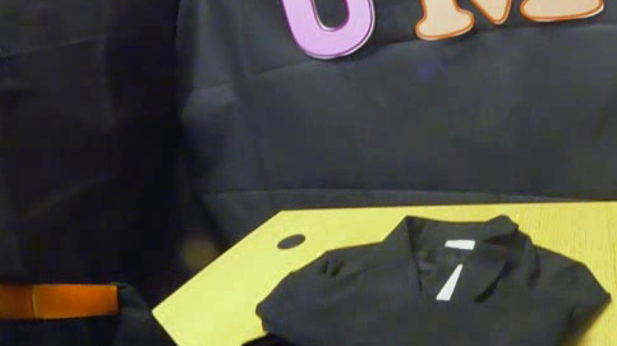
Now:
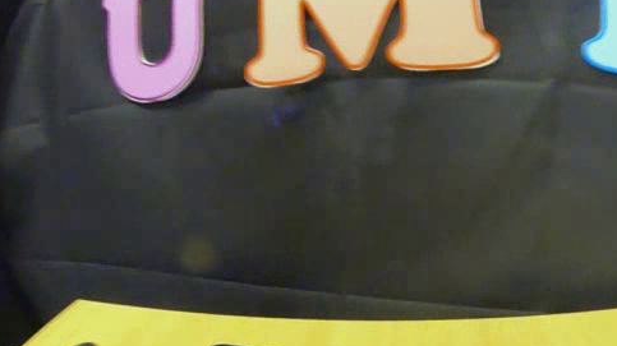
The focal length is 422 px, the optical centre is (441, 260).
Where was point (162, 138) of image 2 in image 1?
[346, 84]
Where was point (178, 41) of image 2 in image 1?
[352, 11]
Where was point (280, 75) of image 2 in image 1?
[442, 30]
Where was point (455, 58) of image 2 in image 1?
[571, 10]
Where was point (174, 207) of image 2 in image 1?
[362, 135]
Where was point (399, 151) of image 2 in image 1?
[540, 82]
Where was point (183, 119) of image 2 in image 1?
[363, 68]
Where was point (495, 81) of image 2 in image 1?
[602, 25]
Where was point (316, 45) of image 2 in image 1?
[466, 7]
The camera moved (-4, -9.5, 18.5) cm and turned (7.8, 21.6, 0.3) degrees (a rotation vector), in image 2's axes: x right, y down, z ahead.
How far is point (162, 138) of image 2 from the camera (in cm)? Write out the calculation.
Same point in image 1: (346, 84)
Lens distortion: too large to triangulate
Depth ≈ 57.9 cm
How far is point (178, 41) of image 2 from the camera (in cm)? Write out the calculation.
Same point in image 1: (352, 11)
Lens distortion: too large to triangulate
Depth ≈ 50.5 cm
